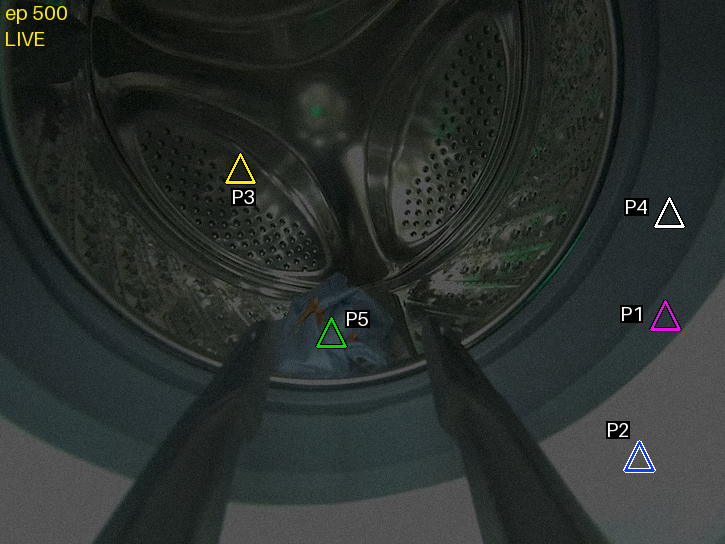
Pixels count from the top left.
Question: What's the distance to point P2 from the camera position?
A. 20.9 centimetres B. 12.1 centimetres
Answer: A. 20.9 centimetres

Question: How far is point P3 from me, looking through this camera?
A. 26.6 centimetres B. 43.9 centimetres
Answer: B. 43.9 centimetres

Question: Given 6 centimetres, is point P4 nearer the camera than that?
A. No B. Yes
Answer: A. No

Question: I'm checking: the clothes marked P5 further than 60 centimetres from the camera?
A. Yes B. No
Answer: B. No

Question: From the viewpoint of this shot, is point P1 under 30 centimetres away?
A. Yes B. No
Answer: A. Yes

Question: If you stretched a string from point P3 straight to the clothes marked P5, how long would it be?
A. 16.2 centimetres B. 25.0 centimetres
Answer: B. 25.0 centimetres

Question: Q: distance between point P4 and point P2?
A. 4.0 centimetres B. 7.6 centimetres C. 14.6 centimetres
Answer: C. 14.6 centimetres

